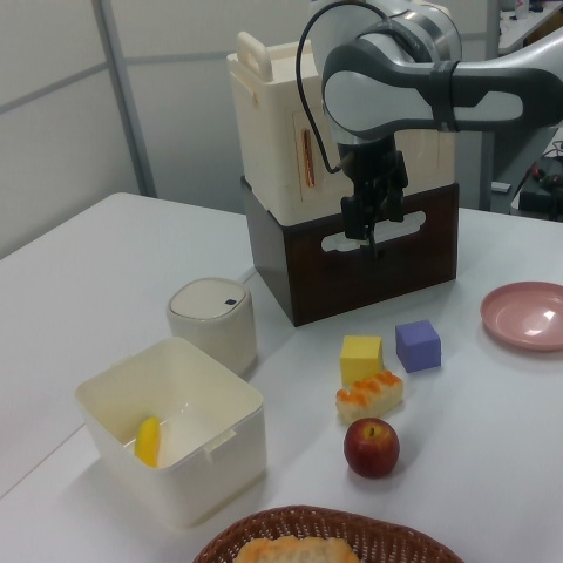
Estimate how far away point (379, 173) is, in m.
0.918
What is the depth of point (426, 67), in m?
0.691
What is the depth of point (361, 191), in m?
0.932
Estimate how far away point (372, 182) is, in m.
0.939
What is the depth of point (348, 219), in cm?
93.2
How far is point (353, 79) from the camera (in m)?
0.719
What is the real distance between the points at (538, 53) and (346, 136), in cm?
29.3
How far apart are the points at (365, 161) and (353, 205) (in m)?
0.058
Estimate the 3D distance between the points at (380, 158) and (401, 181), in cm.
12.0
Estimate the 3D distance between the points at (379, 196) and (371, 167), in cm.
5.0
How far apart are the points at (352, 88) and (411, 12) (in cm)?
13.2
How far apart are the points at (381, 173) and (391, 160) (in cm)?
2.1
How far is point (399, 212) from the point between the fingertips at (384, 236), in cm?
4.6
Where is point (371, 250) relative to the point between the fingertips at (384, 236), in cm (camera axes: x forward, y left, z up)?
-4.2, 2.1, -2.2
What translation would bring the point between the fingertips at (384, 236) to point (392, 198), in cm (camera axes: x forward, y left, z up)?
0.9, -1.3, 5.4
